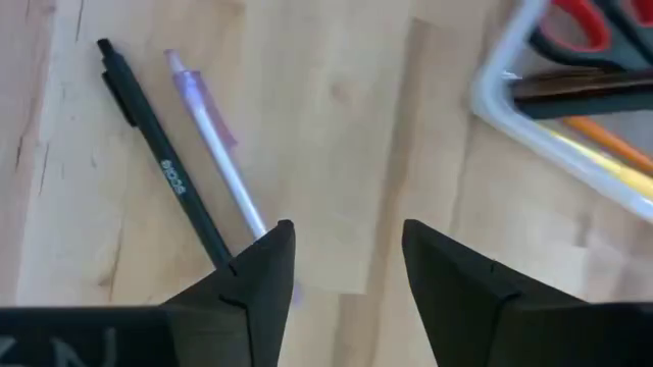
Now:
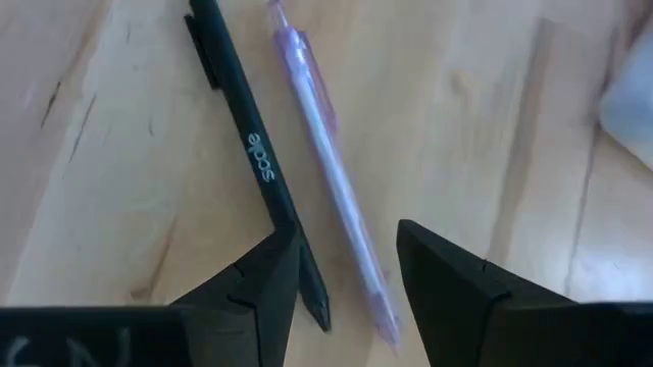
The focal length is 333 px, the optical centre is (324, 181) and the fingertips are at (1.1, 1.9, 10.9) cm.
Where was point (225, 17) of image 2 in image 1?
[133, 69]
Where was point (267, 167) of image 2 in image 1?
[179, 184]
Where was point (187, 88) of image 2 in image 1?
[114, 130]
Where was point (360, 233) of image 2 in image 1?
[260, 225]
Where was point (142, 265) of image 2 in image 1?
[103, 263]
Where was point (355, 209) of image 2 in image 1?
[252, 204]
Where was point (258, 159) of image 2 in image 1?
[171, 179]
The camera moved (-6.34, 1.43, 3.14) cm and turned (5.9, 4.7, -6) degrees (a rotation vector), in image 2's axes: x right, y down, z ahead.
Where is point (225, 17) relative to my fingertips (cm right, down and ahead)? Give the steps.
Match in image 1: (133, 69)
Lens distortion: small
Corrected for the turn = (133, 69) rotated by (-5.9, -4.7, 6) degrees = (113, 81)
Shift in x = 113 − 225 = -112 px
Pixels from centre = 113 − 324 = -211 px
Depth = (focal length × move right − pixels from centre × move ahead) / shift = (333 × (-6.34) − (-211) × 3.14) / (-112) = (-2111.22 − (-662.54)) / (-112) = -1448.68 / (-112) = 12.9 cm
Right of the camera = (x − centre x) × depth / focal length = (225 − 324) × 12.9 / 333 = -3.8 cm
Down from the camera = (y − centre y) × depth / focal length = (17 − 181) × 12.9 / 333 = -6.4 cm
From the fingertips = (right, down, depth) − fingertips = (-3.8, -6.4, 12.9) − (1.1, 1.9, 10.9) = (-4.9, -8.3, 2.0) cm
Would closing now pinch that exact spot? no
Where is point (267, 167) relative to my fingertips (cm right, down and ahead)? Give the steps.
Match in image 1: (179, 184)
Lens distortion: small
Corrected for the turn = (179, 184) rotated by (-5.9, -4.7, 6) degrees = (143, 202)
Shift in x = 143 − 267 = -124 px
Pixels from centre = 143 − 324 = -181 px
Depth = (focal length × move right − pixels from centre × move ahead) / shift = (333 × (-6.34) − (-181) × 3.14) / (-124) = (-2111.22 − (-568.34)) / (-124) = -1542.88 / (-124) = 12.4 cm
Right of the camera = (x − centre x) × depth / focal length = (267 − 324) × 12.4 / 333 = -2.1 cm
Down from the camera = (y − centre y) × depth / focal length = (167 − 181) × 12.4 / 333 = -0.5 cm
From the fingertips = (right, down, depth) − fingertips = (-2.1, -0.5, 12.4) − (1.1, 1.9, 10.9) = (-3.2, -2.4, 1.5) cm
Would closing now pinch that exact spot? no
